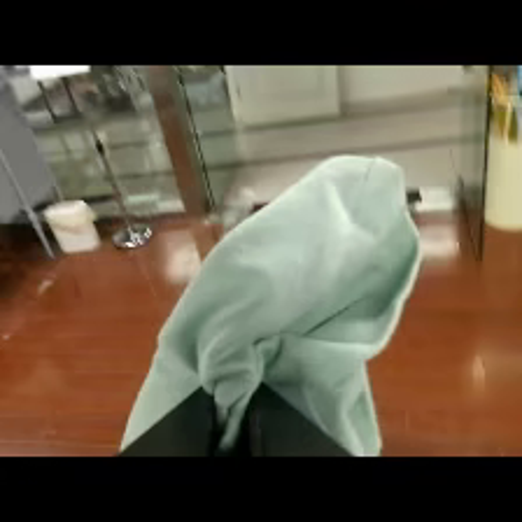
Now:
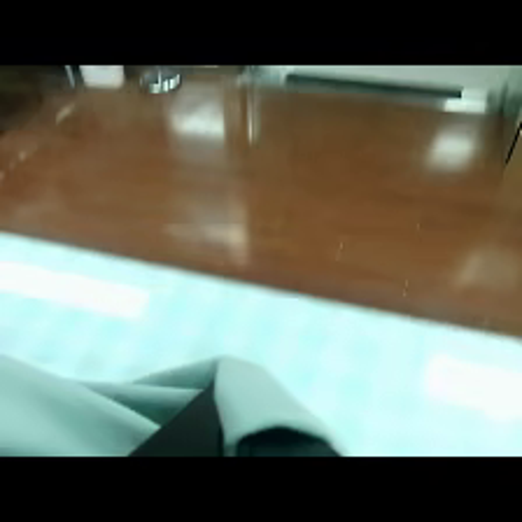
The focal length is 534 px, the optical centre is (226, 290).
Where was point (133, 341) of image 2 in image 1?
out of view
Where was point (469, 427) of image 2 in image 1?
out of view
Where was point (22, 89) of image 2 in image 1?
[4, 266]
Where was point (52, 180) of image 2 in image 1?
[26, 358]
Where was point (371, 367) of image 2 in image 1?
out of view
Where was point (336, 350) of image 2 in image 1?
out of view
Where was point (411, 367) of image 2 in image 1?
out of view
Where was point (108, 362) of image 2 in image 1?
out of view
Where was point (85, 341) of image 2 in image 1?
out of view
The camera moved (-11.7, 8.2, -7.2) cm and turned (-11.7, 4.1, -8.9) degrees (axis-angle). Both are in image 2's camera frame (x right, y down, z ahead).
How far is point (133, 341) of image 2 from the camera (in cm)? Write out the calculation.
Match in image 1: out of view, so can't triangulate
Estimated depth ≈ 84.8 cm
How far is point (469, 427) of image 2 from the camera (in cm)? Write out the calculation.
Match in image 1: out of view, so can't triangulate
Estimated depth ≈ 72.2 cm
